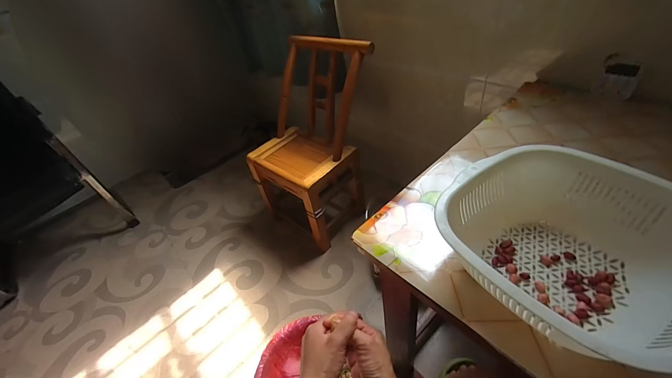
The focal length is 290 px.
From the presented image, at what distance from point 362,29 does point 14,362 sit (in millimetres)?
1817

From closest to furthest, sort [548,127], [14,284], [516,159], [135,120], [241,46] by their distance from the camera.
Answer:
[516,159], [548,127], [14,284], [241,46], [135,120]

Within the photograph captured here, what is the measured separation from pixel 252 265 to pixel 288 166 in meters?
0.457

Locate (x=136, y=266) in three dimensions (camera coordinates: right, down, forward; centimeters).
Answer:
(-90.4, 35.0, 130.2)

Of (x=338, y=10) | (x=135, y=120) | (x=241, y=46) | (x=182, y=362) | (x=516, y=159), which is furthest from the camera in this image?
(x=135, y=120)

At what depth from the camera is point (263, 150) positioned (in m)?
1.223

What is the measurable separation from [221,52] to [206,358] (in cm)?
165.8

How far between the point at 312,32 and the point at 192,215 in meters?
1.074

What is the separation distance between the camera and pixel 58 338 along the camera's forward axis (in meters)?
1.095

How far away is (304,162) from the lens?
44.45 inches

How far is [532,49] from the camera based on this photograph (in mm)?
893

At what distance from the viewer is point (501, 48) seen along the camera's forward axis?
0.960 metres

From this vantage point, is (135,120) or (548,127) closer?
(548,127)

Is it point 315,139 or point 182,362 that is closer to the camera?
point 182,362

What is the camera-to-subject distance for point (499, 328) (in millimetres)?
370

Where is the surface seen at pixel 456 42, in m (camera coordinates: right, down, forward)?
(0.429, -0.524, 1.045)

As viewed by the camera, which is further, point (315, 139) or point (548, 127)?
point (315, 139)

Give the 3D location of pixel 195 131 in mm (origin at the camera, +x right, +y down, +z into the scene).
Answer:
(-986, -402, 2012)

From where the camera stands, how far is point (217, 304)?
1.118m

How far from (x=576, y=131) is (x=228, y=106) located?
1919mm

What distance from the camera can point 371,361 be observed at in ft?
1.251

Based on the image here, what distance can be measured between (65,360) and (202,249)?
57.0cm

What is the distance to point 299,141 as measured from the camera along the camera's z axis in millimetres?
1263
